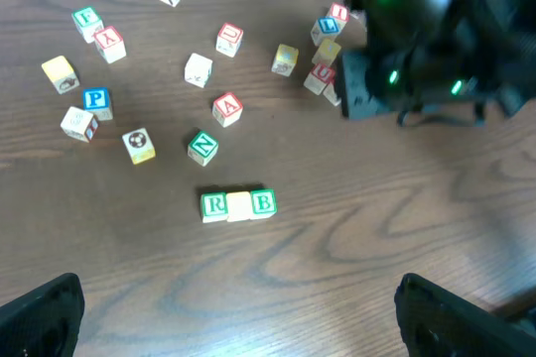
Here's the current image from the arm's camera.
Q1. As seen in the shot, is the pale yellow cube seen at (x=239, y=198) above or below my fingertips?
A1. Above.

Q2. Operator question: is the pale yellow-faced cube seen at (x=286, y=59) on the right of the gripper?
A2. Yes.

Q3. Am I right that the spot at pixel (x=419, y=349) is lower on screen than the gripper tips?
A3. Yes.

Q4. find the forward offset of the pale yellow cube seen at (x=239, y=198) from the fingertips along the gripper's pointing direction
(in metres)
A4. ~0.275 m.

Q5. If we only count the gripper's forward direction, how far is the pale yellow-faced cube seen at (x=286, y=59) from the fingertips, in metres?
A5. ~0.431 m.

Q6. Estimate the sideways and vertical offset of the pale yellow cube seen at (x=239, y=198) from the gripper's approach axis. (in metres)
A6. Right by 0.004 m and down by 0.124 m.

